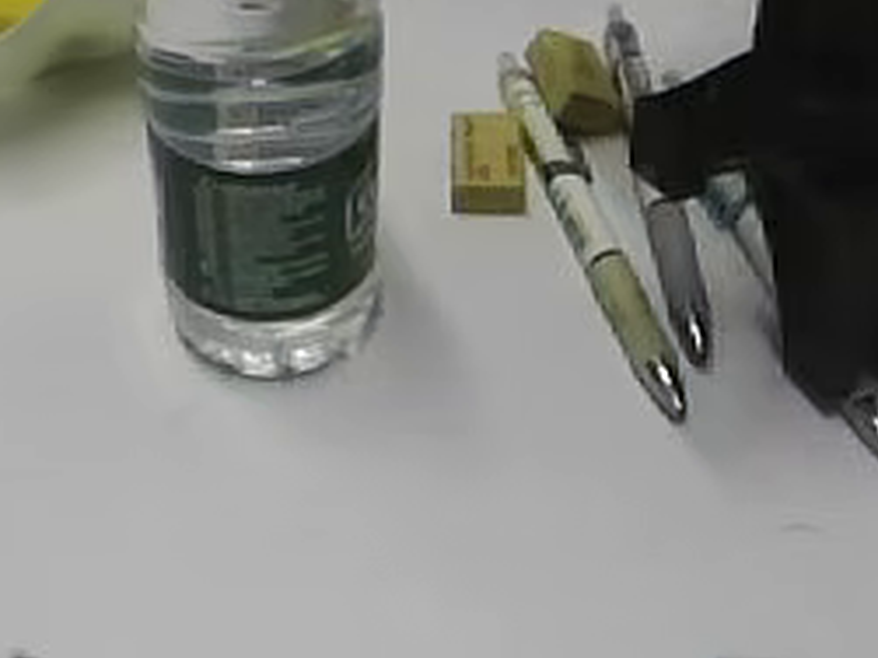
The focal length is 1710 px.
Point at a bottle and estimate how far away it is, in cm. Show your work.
Location: (264, 22)
Edge pixels: (138, 43), (379, 43)
Size in pixels = 379 − 138 = 241 px
Actual size ≈ 5.5 cm
Distance = focal length × actual size / size in pixels = 1710 × 5.5 / 241 = 39.0 cm
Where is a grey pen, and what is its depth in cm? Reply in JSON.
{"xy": [673, 250], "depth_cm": 47.3}
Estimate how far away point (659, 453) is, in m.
0.437
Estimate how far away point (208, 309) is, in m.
0.437
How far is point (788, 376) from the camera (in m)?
0.454
